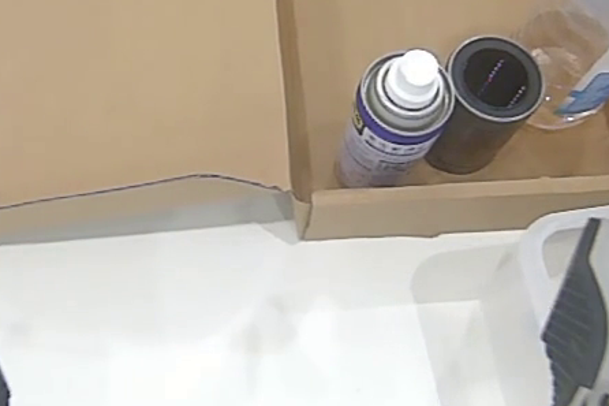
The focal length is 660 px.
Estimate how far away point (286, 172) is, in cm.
31.4
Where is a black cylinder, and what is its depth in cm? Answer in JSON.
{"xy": [497, 81], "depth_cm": 34.0}
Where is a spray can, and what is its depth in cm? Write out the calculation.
Position in the image: (406, 90)
Endpoints: (354, 109), (438, 133)
Apparent size = √((438 − 354)² + (133 − 109)²) = 87 px
True size ≈ 4.0 cm
Depth = focal length × true size / apparent size = 660 × 4.0 / 87 = 30.3 cm
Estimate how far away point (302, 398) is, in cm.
34.4
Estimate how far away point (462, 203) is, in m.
0.323
